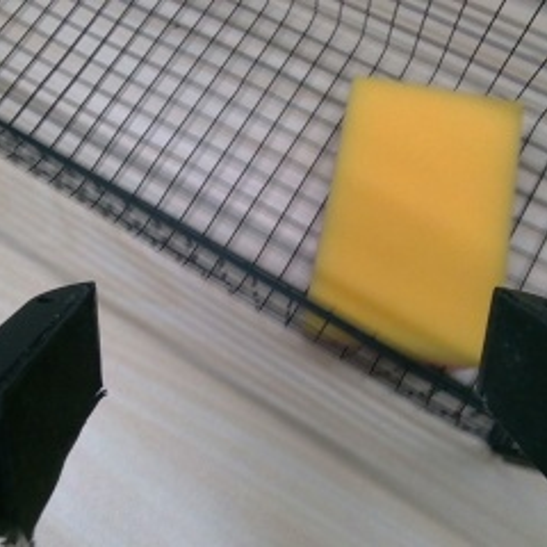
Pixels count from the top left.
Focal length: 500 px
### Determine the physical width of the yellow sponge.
2.7 inches

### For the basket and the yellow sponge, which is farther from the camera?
The basket

